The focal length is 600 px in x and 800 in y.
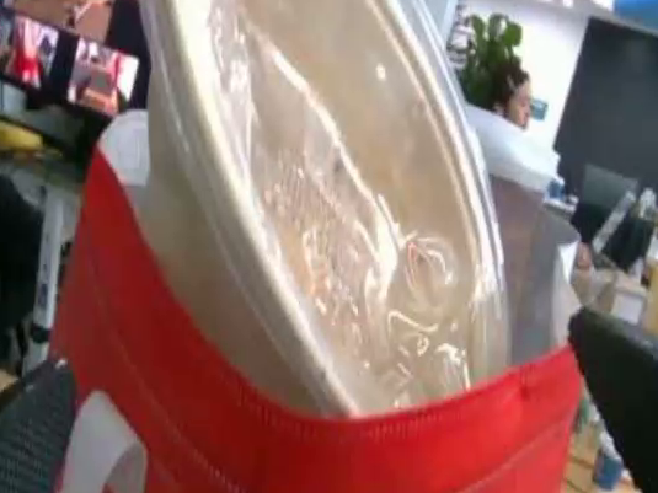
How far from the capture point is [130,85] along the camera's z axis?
4.414ft

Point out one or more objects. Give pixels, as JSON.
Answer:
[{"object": "bowl", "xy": [317, 170]}]

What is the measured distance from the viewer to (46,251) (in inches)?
55.73

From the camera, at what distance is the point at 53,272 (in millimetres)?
1416

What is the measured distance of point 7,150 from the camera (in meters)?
1.267

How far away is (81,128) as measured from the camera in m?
1.334

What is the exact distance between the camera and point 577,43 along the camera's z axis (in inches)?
213.36

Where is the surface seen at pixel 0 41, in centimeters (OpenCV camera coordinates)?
(-73.3, -34.5, 128.6)

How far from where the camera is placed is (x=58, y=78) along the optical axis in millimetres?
1314

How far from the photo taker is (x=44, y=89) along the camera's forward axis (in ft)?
4.290
